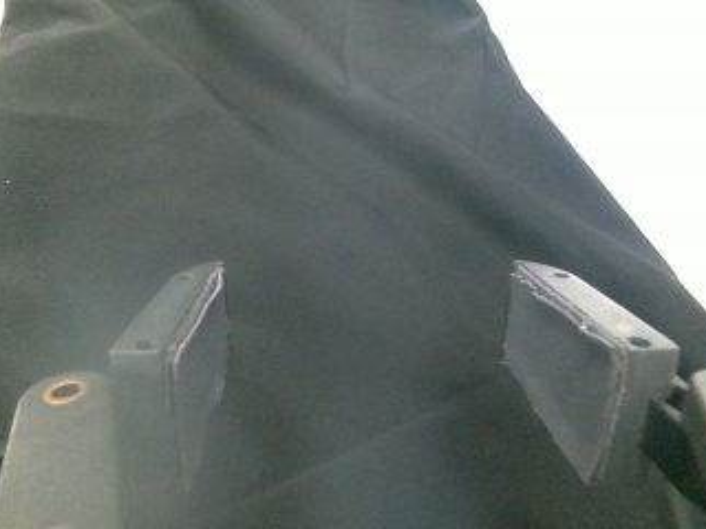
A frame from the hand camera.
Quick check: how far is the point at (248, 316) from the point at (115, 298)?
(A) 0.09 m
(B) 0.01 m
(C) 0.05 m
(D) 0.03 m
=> C
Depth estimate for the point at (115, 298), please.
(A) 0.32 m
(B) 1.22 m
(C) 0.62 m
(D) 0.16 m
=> D
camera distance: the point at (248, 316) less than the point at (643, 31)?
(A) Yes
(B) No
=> A
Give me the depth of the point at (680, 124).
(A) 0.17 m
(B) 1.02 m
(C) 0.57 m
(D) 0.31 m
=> A
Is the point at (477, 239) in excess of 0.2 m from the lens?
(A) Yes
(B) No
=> B
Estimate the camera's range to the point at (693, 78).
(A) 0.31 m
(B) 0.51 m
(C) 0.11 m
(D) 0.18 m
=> D
